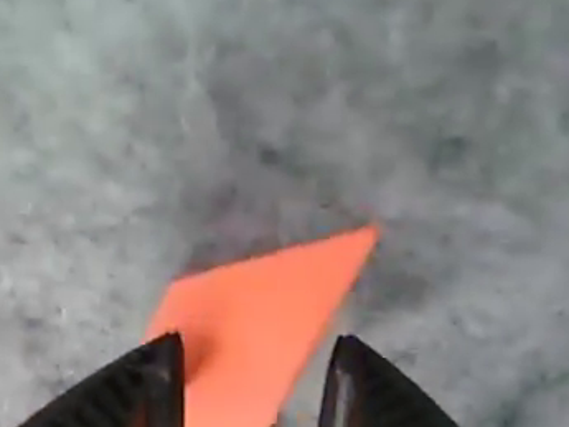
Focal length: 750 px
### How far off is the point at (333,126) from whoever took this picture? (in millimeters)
117 mm

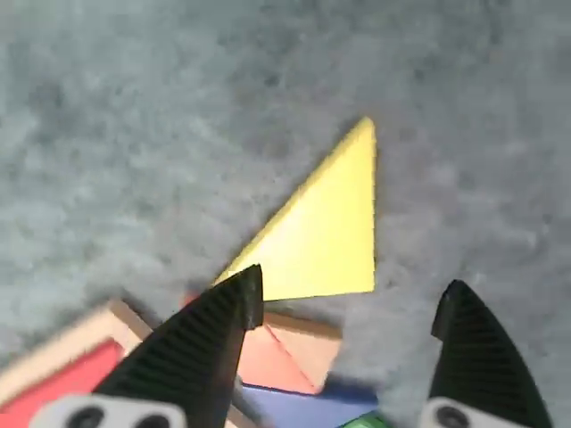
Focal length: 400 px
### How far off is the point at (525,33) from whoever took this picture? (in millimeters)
118 mm

